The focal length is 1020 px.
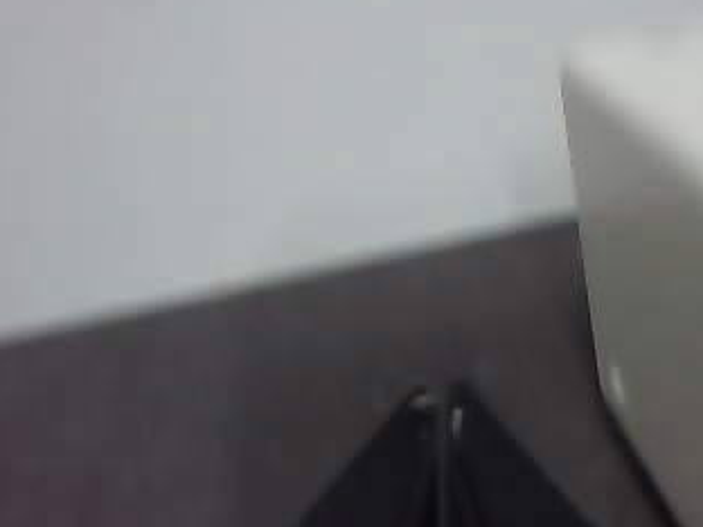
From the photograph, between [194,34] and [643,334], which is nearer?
[643,334]

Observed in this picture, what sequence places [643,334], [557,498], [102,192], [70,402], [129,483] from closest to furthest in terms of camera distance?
[557,498], [643,334], [129,483], [70,402], [102,192]

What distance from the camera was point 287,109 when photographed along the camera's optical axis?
0.730 metres

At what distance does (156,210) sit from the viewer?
2.475 ft

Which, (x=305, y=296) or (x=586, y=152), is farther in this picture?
(x=305, y=296)

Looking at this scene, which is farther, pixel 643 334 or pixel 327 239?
pixel 327 239

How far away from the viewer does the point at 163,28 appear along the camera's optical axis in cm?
70.0

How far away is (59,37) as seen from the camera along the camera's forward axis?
2.291 feet

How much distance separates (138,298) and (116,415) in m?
0.145

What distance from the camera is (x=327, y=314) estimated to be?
0.717 metres

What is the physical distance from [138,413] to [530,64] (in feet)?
1.175

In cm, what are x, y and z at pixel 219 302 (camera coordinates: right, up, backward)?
(-9.6, -2.8, -77.2)

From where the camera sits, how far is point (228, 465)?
581 mm

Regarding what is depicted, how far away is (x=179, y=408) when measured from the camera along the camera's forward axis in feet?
2.126

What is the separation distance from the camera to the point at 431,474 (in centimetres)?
9.8

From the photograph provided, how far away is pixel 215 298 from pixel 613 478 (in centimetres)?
37.4

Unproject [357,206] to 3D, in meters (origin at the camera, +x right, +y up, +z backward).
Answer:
(0.004, 0.043, -0.765)

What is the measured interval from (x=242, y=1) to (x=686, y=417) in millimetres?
453

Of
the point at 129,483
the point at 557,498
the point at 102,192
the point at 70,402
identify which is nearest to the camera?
the point at 557,498

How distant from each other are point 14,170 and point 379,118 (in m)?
0.256

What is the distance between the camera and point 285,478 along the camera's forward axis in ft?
1.833

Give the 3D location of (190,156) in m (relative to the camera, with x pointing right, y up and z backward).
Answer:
(-0.114, 0.077, -0.739)
